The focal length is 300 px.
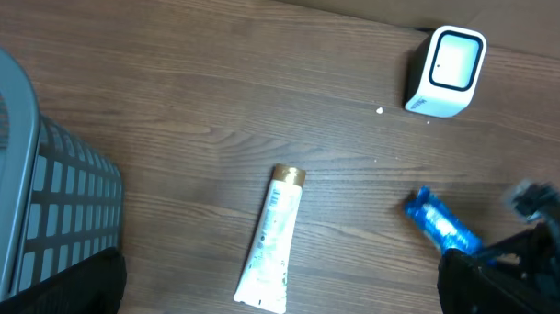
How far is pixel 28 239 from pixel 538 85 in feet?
2.534

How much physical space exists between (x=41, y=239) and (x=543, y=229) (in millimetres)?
502

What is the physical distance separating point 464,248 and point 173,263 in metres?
0.425

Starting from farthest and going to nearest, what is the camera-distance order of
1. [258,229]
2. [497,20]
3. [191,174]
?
[497,20]
[191,174]
[258,229]

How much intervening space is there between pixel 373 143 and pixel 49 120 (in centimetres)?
43.9

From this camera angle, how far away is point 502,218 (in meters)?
0.505

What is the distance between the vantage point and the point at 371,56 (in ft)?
1.761

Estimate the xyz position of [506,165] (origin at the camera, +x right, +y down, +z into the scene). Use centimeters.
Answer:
(39.7, 1.5, 52.2)

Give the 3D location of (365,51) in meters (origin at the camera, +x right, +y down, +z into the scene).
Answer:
(0.153, -0.189, 0.538)

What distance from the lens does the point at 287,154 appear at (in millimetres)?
491

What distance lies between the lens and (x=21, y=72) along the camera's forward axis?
0.634 feet

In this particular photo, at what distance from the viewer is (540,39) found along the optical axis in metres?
0.527

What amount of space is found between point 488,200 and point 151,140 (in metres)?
0.573

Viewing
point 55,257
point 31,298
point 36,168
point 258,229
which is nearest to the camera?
point 31,298

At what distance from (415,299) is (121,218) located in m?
0.469

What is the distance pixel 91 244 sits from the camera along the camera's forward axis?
0.320m

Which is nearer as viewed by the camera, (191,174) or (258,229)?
(258,229)

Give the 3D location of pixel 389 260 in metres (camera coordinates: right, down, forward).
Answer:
(0.175, 0.166, 0.476)

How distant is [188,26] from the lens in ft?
1.694

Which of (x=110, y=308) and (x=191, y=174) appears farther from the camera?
(x=191, y=174)

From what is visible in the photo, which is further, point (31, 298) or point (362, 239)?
point (362, 239)

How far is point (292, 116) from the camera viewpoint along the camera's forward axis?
50.4 centimetres

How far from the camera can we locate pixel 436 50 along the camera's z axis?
0.460 metres
